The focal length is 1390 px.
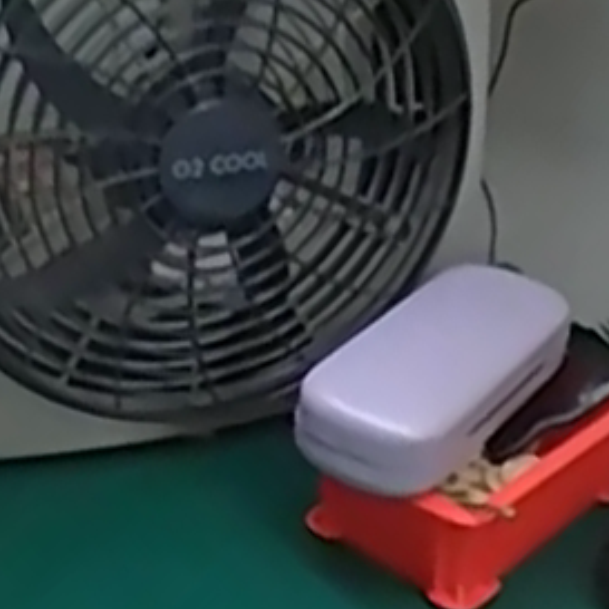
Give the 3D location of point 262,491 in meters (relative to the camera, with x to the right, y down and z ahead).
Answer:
(-0.020, 0.086, 0.645)

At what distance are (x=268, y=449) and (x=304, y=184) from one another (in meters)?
0.127

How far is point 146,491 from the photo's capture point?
653 millimetres

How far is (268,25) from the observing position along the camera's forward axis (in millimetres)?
620

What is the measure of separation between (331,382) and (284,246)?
10.2 centimetres

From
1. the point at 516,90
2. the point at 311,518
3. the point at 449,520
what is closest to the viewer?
the point at 449,520

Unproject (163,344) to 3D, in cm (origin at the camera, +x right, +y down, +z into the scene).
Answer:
(-6.9, 2.0, 67.8)

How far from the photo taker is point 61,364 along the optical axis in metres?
0.665

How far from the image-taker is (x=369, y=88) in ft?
2.144

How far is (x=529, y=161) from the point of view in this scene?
29.97 inches

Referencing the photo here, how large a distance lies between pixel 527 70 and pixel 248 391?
0.225 metres

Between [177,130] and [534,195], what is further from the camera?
[534,195]

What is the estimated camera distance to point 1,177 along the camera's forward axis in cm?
60.1

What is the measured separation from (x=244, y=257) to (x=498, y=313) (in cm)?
12.2

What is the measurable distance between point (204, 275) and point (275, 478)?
0.333 ft

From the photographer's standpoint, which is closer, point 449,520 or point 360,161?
point 449,520

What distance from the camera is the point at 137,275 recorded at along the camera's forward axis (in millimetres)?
643

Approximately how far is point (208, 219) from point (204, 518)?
5.38 inches

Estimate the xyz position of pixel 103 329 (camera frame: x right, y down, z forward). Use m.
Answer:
(-0.096, 0.012, 0.663)

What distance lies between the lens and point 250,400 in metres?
0.717

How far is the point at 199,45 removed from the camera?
60.9 centimetres

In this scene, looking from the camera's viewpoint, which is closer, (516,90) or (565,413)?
(565,413)

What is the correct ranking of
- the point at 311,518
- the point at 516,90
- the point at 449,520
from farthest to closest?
1. the point at 516,90
2. the point at 311,518
3. the point at 449,520
